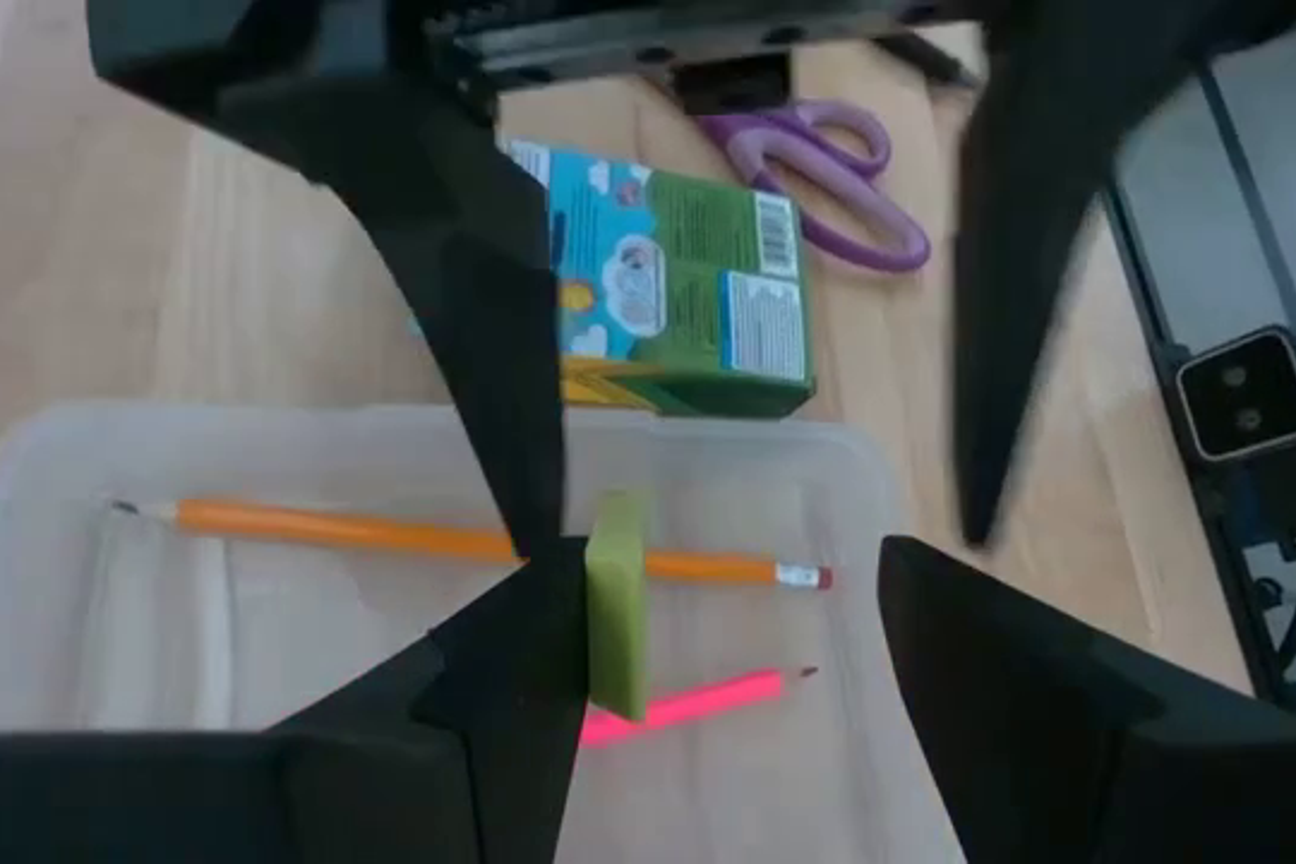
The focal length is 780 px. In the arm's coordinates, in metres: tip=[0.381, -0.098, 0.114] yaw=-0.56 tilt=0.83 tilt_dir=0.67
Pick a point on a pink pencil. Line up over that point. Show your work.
Pink pencil: at (702, 702)
Spot straight below the gripper: (564, 675)
Error right in the picture ≈ 0.036 m
Error up in the picture ≈ -0.007 m
Picture right, in the arm's axes = (cos(yaw), sin(yaw)) = (cos(-0.56), sin(-0.56)) = (0.847, -0.531)
Picture up, in the arm's axes = (-sin(yaw), cos(yaw)) = (0.531, 0.847)
Move = error right · picture right + error up · picture up = 0.036 · (0.847, -0.531) + (-0.007) · (0.531, 0.847) = (0.027, -0.025) m
Target = tip + move = (0.381, -0.098) + (0.027, -0.025) = (0.408, -0.123) m
Length of the move = √(0.027² + (-0.025)²) = 0.037 m
Lined up before the move (within 0.02 m)? 0.037 ≥ 0.02, so no
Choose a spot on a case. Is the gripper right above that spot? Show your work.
Case: at (42, 481)
Spot straight below the gripper: (564, 675)
Error right in the picture ≈ -0.120 m
Error up in the picture ≈ 0.031 m
Picture right, in the arm's axes = (cos(yaw), sin(yaw)) = (cos(-0.56), sin(-0.56)) = (0.847, -0.531)
Picture up, in the arm's axes = (-sin(yaw), cos(yaw)) = (0.531, 0.847)
Move = error right · picture right + error up · picture up = -0.120 · (0.847, -0.531) + 0.031 · (0.531, 0.847) = (-0.085, 0.090) m
Target = tip + move = (0.381, -0.098) + (-0.085, 0.090) = (0.296, -0.008) m
Length of the move = √((-0.085)² + 0.090²) = 0.124 m
Lined up (within 0.02 m)? 0.124 ≥ 0.02, so no
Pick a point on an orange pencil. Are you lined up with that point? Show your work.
Orange pencil: at (450, 538)
Spot straight below the gripper: (564, 675)
Error right in the picture ≈ -0.034 m
Error up in the picture ≈ 0.032 m
Picture right, in the arm's axes = (cos(yaw), sin(yaw)) = (cos(-0.56), sin(-0.56)) = (0.847, -0.531)
Picture up, in the arm's axes = (-sin(yaw), cos(yaw)) = (0.531, 0.847)
Move = error right · picture right + error up · picture up = -0.034 · (0.847, -0.531) + 0.032 · (0.531, 0.847) = (-0.012, 0.045) m
Target = tip + move = (0.381, -0.098) + (-0.012, 0.045) = (0.369, -0.053) m
Length of the move = √((-0.012)² + 0.045²) = 0.047 m
Lined up (within 0.02 m)? 0.047 ≥ 0.02, so no
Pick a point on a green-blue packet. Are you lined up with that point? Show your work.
Green-blue packet: at (678, 277)
Spot straight below the gripper: (564, 675)
Error right in the picture ≈ 0.020 m
Error up in the picture ≈ 0.111 m
Picture right, in the arm's axes = (cos(yaw), sin(yaw)) = (cos(-0.56), sin(-0.56)) = (0.847, -0.531)
Picture up, in the arm's axes = (-sin(yaw), cos(yaw)) = (0.531, 0.847)
Move = error right · picture right + error up · picture up = 0.020 · (0.847, -0.531) + 0.111 · (0.531, 0.847) = (0.076, 0.083) m
Target = tip + move = (0.381, -0.098) + (0.076, 0.083) = (0.457, -0.015) m
Length of the move = √(0.076² + 0.083²) = 0.113 m
Lined up (within 0.02 m)? 0.113 ≥ 0.02, so no
